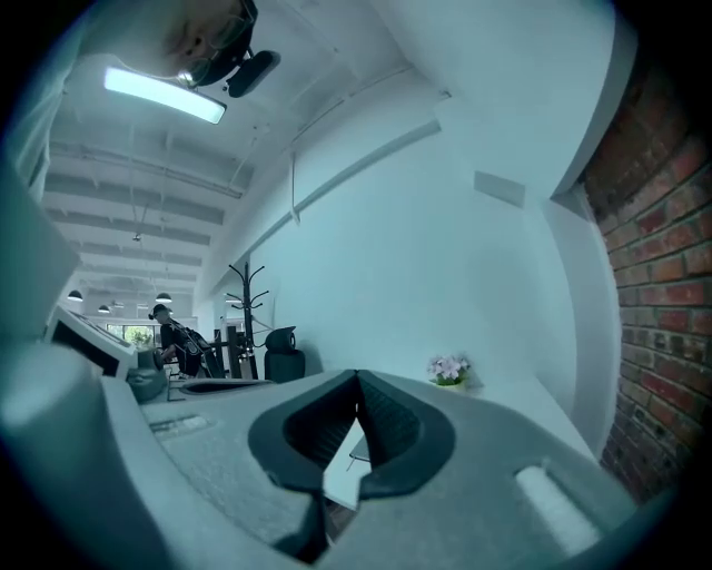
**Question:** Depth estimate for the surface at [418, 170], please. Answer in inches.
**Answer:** 34.1 in

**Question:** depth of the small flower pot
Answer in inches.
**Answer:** 21.6 in

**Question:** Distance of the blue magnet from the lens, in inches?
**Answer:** not in this picture

